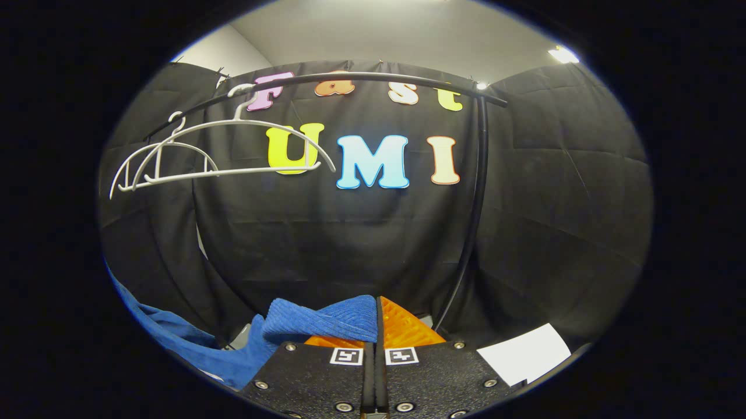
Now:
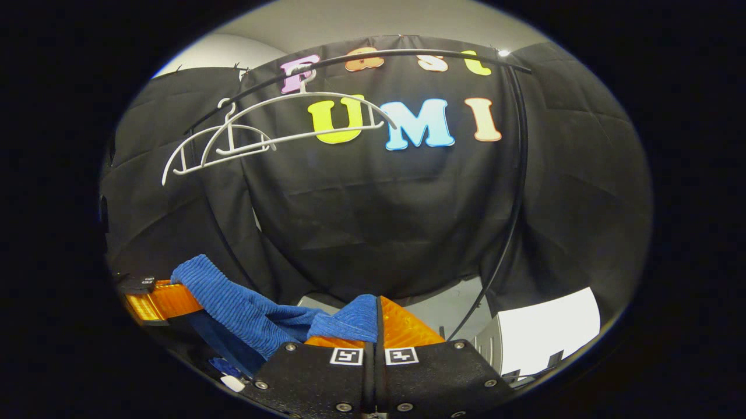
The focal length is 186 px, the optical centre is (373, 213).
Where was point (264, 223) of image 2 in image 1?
[208, 247]
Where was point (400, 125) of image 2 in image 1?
[354, 163]
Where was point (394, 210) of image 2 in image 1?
[338, 251]
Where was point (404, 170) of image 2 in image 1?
[353, 210]
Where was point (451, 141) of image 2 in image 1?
[405, 183]
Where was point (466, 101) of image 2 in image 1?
[428, 140]
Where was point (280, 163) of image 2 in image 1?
[229, 188]
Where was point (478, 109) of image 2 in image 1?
[439, 148]
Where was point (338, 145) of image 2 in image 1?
[289, 176]
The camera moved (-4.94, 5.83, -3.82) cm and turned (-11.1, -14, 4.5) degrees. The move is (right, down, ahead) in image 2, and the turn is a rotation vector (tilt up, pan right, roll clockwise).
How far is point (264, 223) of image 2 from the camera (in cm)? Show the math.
In image 1: (208, 247)
Lens distortion: too large to triangulate
Depth by eye ~ 105.5 cm
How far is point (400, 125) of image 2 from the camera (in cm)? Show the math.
In image 1: (354, 163)
Lens distortion: too large to triangulate
Depth by eye ~ 85.4 cm
